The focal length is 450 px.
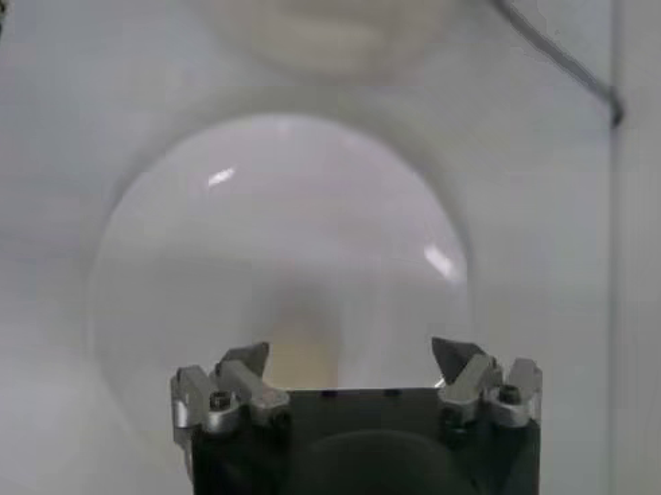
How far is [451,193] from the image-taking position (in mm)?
427

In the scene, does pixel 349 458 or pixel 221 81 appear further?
pixel 221 81

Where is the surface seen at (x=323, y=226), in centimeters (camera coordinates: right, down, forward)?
(-0.6, -1.9, 40.1)

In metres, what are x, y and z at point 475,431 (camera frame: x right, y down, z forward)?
(0.049, 0.062, 0.147)

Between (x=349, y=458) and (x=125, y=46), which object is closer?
(x=349, y=458)

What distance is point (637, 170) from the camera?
1.492 ft

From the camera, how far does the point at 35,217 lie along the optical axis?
0.38 m

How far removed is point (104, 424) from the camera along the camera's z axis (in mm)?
362

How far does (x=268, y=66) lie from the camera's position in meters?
0.42

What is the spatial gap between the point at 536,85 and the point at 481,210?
0.495ft

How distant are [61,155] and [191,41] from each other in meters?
0.16

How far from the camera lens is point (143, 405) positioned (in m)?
0.35

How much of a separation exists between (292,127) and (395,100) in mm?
113

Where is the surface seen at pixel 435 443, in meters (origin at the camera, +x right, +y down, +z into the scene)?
(0.033, 0.061, 0.136)

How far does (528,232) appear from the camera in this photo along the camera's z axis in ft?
1.41

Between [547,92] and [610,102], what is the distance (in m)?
0.07

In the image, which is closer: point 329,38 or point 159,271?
point 159,271

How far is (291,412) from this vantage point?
0.16 metres

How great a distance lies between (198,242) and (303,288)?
0.323 feet

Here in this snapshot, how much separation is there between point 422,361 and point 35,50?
0.44 meters

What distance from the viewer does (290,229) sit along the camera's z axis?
15.63 inches

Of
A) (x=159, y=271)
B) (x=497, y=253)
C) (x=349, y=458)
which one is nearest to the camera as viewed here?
(x=349, y=458)

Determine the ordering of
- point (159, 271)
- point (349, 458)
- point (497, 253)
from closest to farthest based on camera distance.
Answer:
point (349, 458), point (159, 271), point (497, 253)
